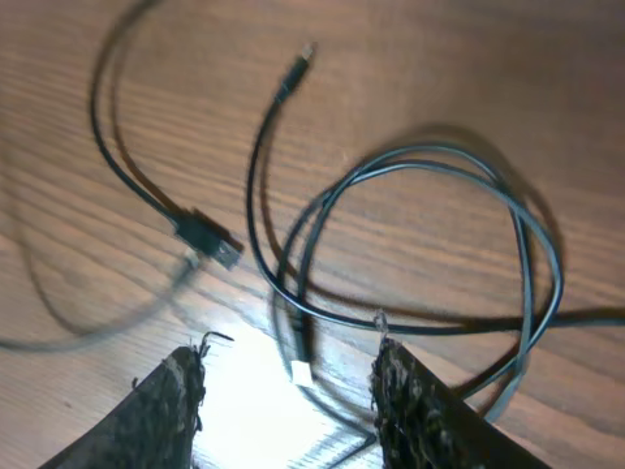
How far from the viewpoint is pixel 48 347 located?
27.0 cm

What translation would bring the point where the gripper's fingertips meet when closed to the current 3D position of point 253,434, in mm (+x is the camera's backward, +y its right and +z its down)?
(-151, -27, 83)

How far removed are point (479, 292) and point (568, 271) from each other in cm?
4.1

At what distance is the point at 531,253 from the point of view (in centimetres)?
21.3

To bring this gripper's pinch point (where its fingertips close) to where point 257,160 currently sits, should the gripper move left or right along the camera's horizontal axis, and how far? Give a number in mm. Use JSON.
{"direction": "left", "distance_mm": 23}

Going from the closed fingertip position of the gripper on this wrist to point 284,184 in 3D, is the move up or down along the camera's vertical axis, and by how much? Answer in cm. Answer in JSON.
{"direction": "up", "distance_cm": 6.2}

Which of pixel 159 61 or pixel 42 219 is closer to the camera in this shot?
pixel 159 61

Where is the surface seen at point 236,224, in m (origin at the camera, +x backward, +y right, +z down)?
(-0.240, -0.044, -0.006)

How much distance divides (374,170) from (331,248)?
0.047m

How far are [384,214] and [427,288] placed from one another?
4.4 cm

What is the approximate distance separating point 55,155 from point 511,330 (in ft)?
0.937

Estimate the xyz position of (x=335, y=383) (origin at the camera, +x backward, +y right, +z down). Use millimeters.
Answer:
(-235, 12, 82)

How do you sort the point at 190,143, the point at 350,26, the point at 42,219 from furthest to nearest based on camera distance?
the point at 42,219 → the point at 190,143 → the point at 350,26

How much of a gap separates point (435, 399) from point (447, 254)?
0.159 meters

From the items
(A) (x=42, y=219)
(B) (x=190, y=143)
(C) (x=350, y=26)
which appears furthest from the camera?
(A) (x=42, y=219)

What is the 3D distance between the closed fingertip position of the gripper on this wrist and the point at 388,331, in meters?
0.143

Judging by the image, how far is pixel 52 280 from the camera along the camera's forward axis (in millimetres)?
266

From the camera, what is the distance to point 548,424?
0.216 meters

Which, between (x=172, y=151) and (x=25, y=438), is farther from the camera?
(x=25, y=438)

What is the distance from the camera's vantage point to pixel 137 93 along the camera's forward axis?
0.809 feet

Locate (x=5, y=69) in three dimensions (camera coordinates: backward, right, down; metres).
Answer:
(-0.263, -0.205, -0.110)

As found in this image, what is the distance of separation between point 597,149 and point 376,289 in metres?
0.122

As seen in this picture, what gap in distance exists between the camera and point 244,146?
9.31 inches

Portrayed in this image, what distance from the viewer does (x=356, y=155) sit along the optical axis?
0.226m

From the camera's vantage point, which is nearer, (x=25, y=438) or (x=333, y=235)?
(x=333, y=235)

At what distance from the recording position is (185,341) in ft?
0.821

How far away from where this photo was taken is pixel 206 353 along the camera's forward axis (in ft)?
0.814
